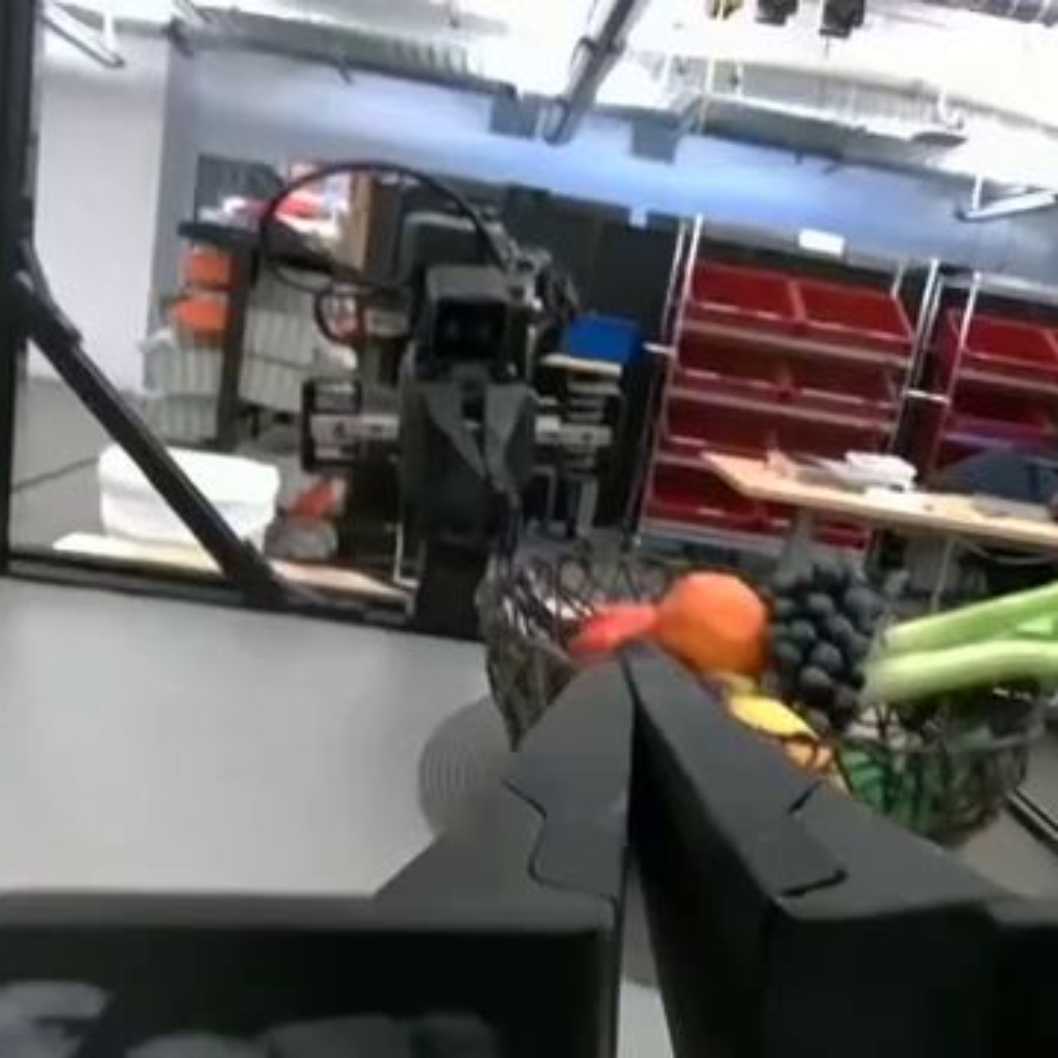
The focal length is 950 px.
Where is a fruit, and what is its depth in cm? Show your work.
Position in the image: (709, 627)
Edge pixels: (657, 619), (766, 626)
Span in pixels = sqrt((766 - 657)^2 + (626 - 619)^2) = 109 px
Real span: about 6.2 cm
Distance = focal length * real span / span in pixels = 950 * 6.2 / 109 = 54.0 cm
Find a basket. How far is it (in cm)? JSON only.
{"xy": [930, 753], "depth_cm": 39.8}
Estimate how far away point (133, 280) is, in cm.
490.7
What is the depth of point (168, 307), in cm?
255.9
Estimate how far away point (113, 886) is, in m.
0.40
